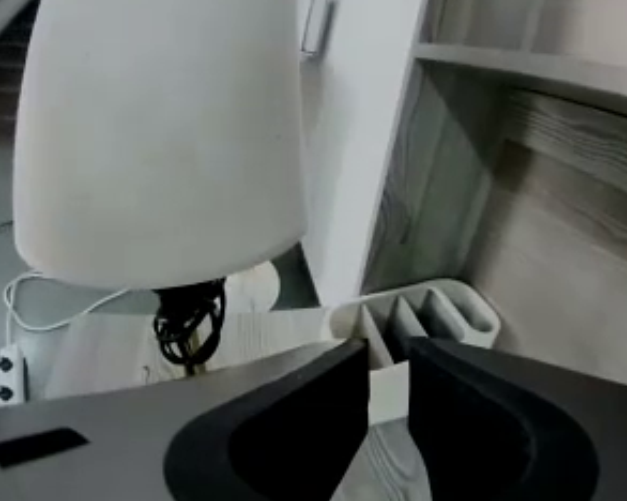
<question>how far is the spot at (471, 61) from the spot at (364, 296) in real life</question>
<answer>25.7 cm.</answer>
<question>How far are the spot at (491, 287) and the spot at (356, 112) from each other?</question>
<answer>54.5 cm.</answer>
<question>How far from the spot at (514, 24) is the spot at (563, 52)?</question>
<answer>5.5 cm.</answer>
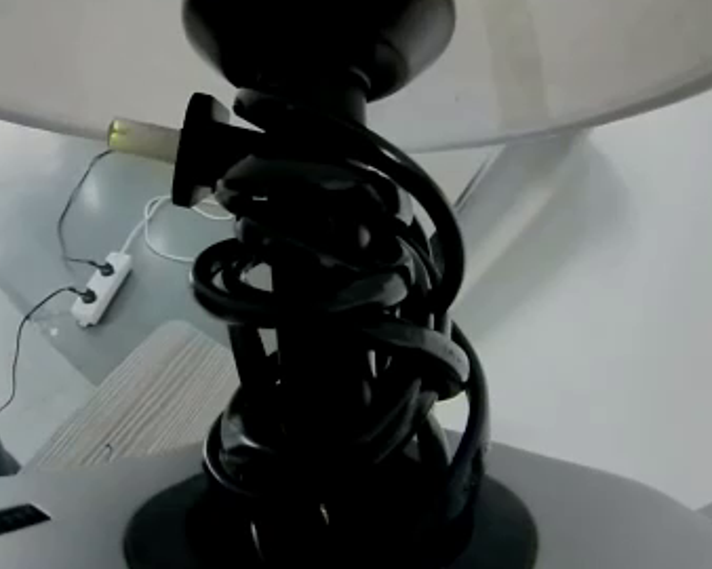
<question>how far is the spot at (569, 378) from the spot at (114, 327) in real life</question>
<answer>84.5 cm.</answer>
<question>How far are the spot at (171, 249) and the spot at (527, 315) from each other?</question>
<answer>86.7 cm.</answer>
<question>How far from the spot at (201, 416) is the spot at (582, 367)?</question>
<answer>47.2 cm.</answer>
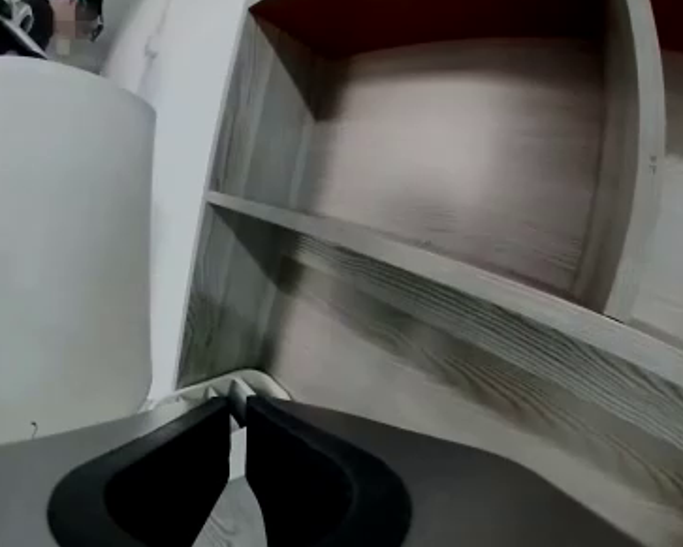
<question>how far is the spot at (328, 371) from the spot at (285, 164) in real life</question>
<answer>25.4 cm.</answer>
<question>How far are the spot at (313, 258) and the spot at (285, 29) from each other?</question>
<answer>27.2 cm.</answer>
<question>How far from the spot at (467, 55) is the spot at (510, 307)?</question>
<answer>25.1 cm.</answer>
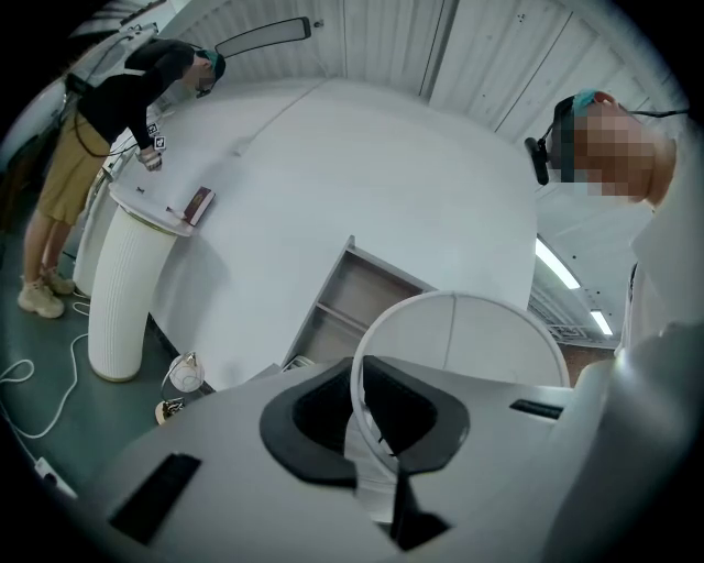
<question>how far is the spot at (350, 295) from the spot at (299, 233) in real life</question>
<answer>36.4 cm.</answer>
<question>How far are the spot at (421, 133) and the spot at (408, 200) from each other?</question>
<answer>58.6 cm.</answer>
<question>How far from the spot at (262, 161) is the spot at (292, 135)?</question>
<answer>26.3 cm.</answer>
